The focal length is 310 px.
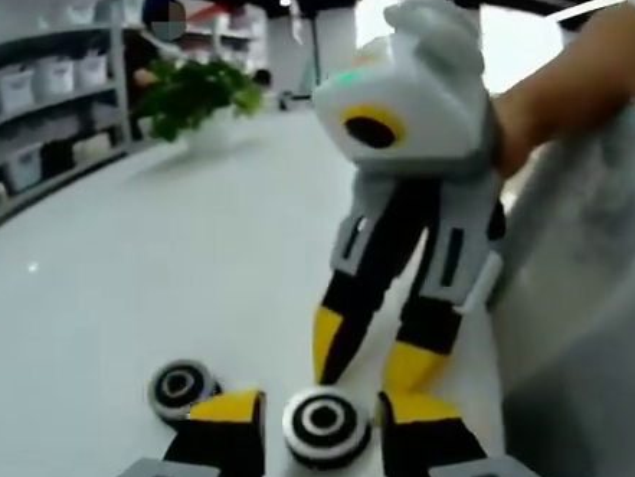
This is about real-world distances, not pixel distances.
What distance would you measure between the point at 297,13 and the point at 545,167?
2151mm

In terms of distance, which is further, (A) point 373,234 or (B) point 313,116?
(B) point 313,116

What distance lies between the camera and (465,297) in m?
0.117

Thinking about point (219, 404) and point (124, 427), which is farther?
point (124, 427)

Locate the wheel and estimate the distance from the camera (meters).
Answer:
[327,427], 0.123 meters

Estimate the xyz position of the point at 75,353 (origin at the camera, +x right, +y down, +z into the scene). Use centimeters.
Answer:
(-20.0, 9.3, 18.2)

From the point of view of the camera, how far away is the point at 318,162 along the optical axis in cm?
60.2

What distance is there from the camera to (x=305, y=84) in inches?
77.87

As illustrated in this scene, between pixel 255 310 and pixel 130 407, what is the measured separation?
0.395 feet

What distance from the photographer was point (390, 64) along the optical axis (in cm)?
9.8

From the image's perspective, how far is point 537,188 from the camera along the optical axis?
0.220 meters

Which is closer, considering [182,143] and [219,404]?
[219,404]

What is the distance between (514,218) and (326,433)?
9.47 inches

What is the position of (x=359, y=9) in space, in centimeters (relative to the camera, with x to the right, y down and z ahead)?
(71.5, -392.3, 415.6)

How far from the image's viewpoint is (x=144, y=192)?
55.3 centimetres

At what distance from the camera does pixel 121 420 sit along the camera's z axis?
13.7cm

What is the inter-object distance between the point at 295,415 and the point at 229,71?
0.795 metres

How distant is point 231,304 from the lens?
237mm
